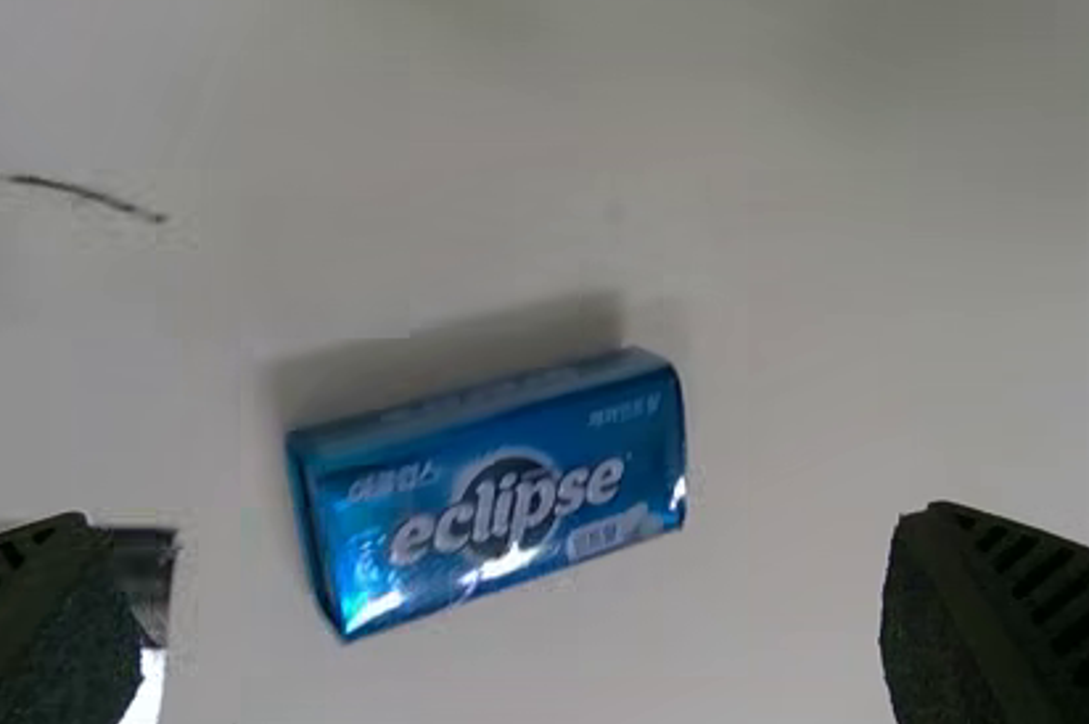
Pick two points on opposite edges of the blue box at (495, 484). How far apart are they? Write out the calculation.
True size ≈ 3.6 cm
Edges: (472, 390), (519, 583)
Size in pixels = √((519 − 472)² + (583 − 390)²) = 199 px
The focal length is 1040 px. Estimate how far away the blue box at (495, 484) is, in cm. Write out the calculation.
Depth = focal length × true size / size in pixels = 1040 × 3.6 / 199 = 18.8 cm
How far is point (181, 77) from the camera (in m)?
0.16
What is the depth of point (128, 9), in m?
0.15
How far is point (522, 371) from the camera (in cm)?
20.4
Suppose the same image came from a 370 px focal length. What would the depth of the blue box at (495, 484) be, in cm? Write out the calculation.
Depth = focal length × true size / size in pixels = 370 × 3.6 / 199 = 6.7 cm
